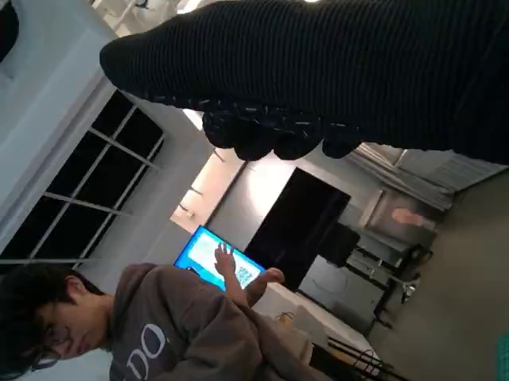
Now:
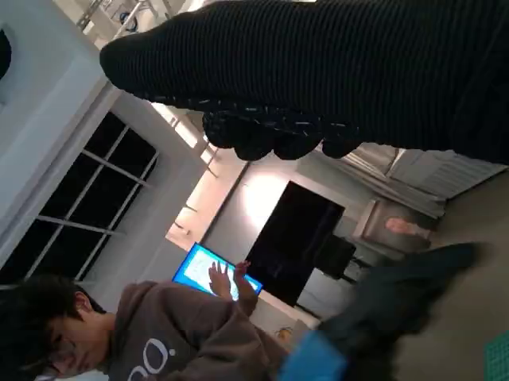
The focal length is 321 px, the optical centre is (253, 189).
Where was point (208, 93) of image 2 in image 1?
on the gripper
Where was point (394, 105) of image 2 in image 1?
on the gripper
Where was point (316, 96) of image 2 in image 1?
on the gripper
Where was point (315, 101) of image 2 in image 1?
on the gripper
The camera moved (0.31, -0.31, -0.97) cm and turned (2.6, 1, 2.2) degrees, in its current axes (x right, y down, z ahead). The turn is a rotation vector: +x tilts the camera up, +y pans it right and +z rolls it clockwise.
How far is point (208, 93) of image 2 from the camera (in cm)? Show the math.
In image 1: it moves with the camera, so can't triangulate
Estimated depth: about 7.8 cm
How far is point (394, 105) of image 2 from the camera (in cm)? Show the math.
In image 1: it moves with the camera, so can't triangulate
Estimated depth: about 6.4 cm
